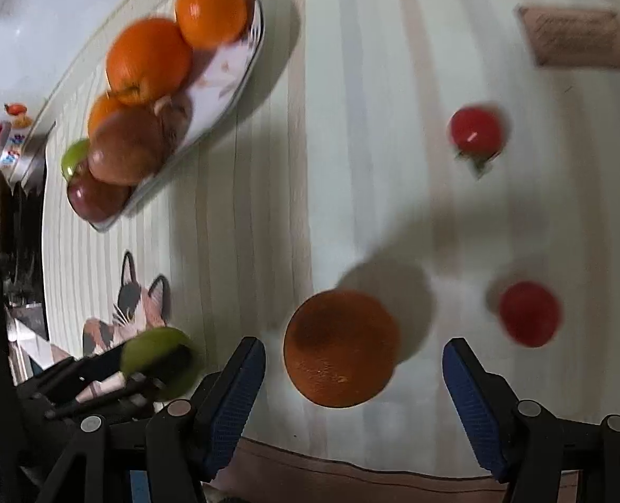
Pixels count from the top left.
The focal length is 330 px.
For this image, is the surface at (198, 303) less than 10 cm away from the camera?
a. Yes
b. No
b. No
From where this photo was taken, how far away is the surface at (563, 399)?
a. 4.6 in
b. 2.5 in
a. 4.6 in
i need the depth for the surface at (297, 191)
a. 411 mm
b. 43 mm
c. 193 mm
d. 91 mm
c. 193 mm
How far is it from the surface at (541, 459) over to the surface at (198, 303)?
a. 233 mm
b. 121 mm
a. 233 mm
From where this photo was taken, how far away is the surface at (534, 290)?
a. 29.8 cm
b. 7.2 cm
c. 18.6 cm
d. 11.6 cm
d. 11.6 cm
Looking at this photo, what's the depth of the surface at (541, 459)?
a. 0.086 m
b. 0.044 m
b. 0.044 m
